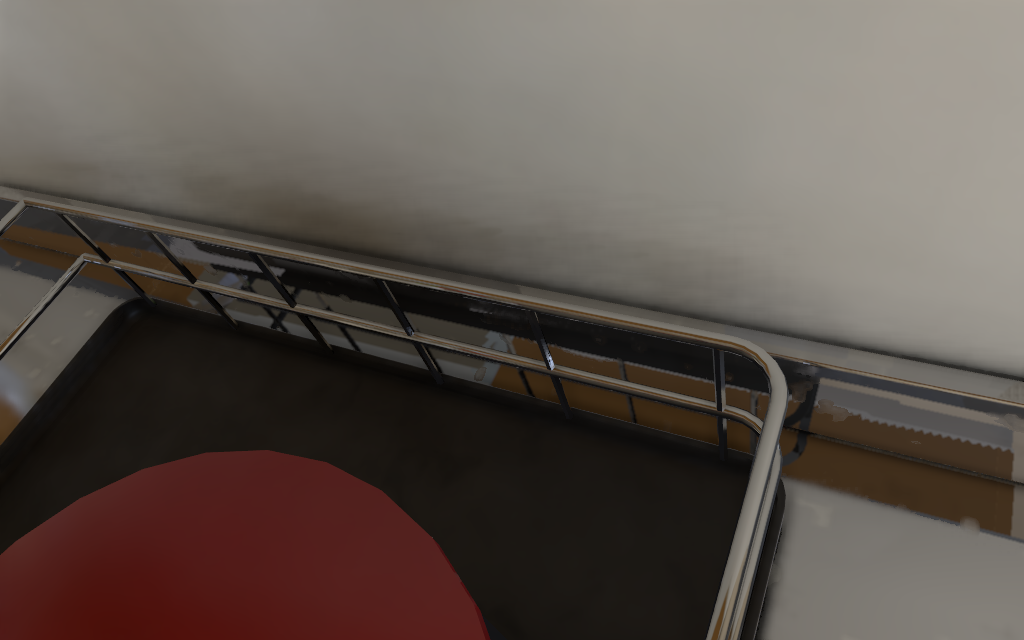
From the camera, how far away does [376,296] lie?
1.375 feet

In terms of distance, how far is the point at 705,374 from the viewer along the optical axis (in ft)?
1.13

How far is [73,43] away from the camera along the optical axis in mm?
360

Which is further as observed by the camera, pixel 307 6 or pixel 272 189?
pixel 272 189

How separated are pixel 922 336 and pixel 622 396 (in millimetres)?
146

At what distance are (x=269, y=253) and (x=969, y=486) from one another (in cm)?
33.0

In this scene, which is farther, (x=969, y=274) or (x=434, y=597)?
(x=969, y=274)

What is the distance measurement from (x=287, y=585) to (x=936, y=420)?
0.26 m

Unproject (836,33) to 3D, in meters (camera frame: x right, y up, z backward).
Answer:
(0.089, 0.078, -0.202)

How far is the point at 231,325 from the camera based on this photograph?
459 mm

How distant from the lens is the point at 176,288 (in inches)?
20.72

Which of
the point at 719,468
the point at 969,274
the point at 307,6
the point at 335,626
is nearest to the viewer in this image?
the point at 335,626

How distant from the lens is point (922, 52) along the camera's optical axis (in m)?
0.20

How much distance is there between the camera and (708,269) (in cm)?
30.4

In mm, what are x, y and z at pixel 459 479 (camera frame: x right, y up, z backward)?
(-27, -81, -376)

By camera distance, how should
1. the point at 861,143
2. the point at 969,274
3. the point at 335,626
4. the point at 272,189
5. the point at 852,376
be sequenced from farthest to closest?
1. the point at 272,189
2. the point at 852,376
3. the point at 969,274
4. the point at 861,143
5. the point at 335,626

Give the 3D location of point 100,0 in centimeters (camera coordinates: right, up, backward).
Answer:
(-18.0, 14.0, -32.3)

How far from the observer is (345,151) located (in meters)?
0.34

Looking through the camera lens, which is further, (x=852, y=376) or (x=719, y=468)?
(x=719, y=468)

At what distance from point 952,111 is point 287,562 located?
0.711 feet

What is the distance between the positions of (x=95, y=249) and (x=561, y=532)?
0.33m

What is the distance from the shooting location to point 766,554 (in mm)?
304

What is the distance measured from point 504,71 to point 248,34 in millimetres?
116
